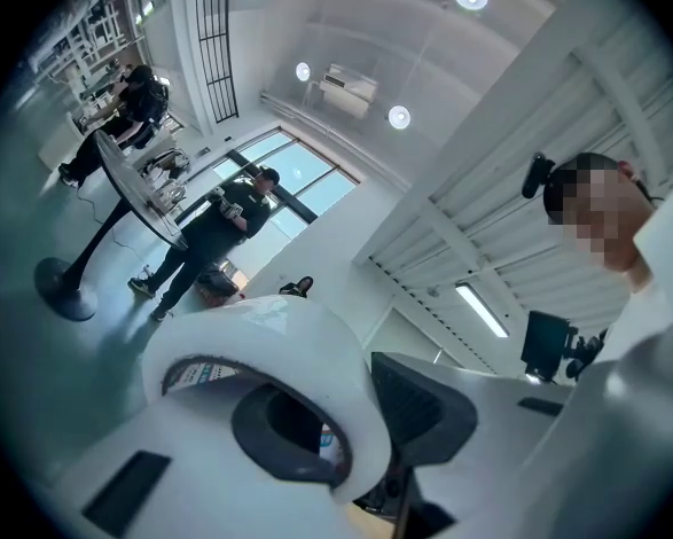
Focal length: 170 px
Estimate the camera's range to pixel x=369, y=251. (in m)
around 3.073 m

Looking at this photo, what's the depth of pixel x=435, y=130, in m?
around 3.123 m

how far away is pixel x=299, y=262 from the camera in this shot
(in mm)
around 3423 mm

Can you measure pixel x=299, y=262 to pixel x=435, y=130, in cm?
around 449.1 cm

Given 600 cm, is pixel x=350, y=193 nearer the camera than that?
yes

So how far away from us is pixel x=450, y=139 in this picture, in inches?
around 38.1 in

